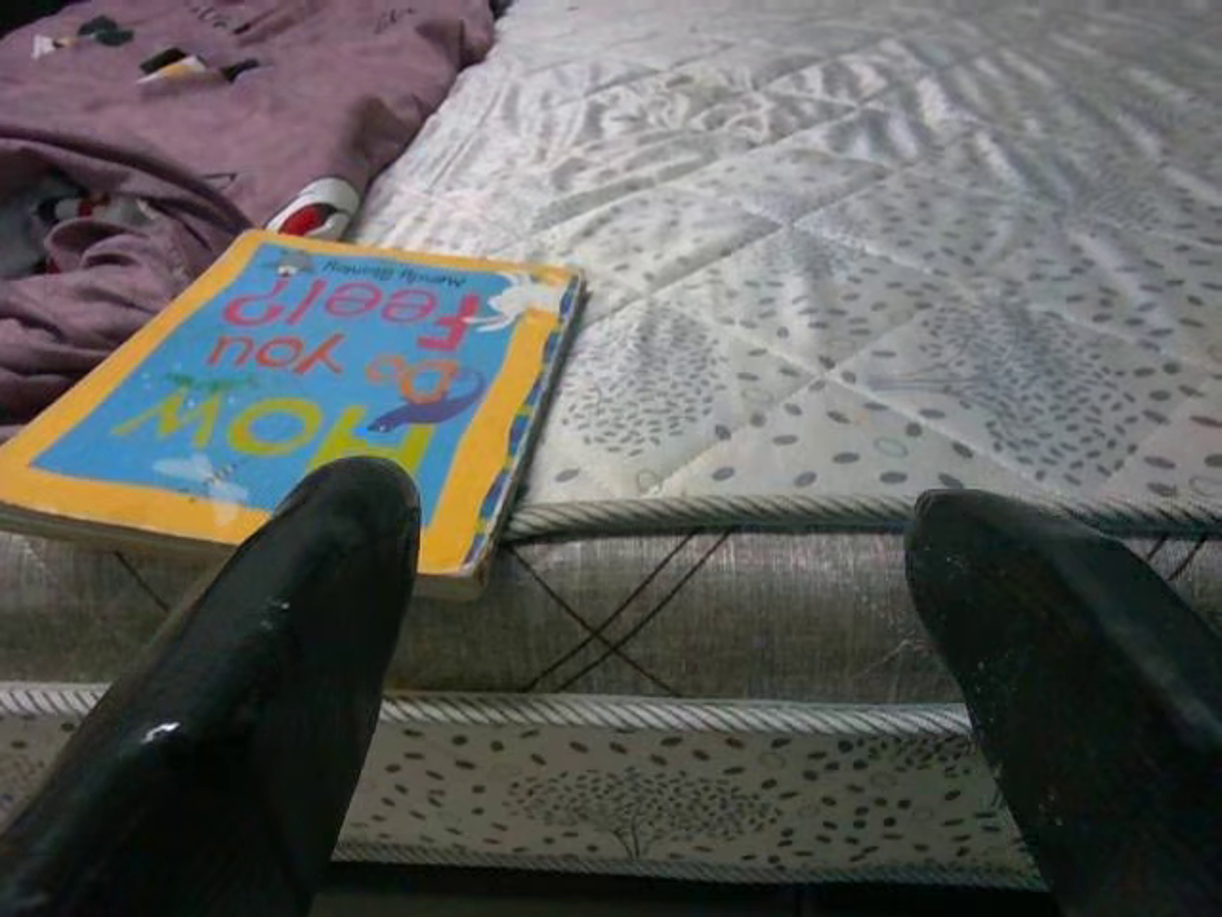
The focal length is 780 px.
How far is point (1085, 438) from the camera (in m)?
0.256
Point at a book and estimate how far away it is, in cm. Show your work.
Location: (308, 354)
Opposite edges: (95, 371), (531, 435)
Apparent span = sqrt((531 - 95)**2 + (435 - 371)**2) = 441 px
Actual span ~ 16.4 cm
Depth = focal length * actual span / apparent span = 780 * 16.4 / 441 = 29.0 cm
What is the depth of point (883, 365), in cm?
29.6
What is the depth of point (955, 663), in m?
0.090
